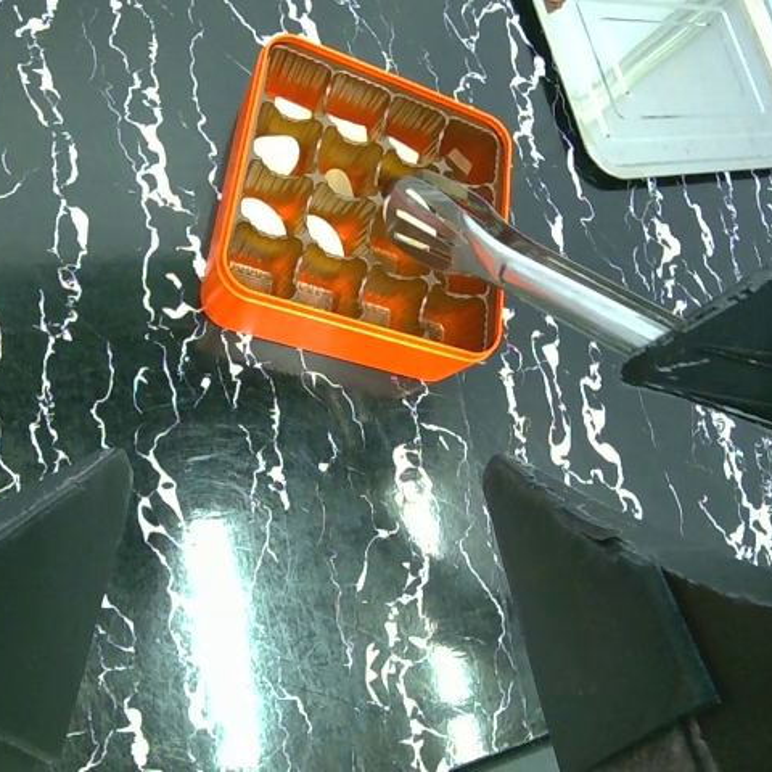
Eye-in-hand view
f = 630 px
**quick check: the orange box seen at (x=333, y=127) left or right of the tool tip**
Right!

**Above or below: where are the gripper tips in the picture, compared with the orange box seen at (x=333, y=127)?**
Below.

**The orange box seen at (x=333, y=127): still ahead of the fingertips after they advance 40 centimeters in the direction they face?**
No.

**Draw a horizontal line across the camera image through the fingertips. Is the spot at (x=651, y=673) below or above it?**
Below.

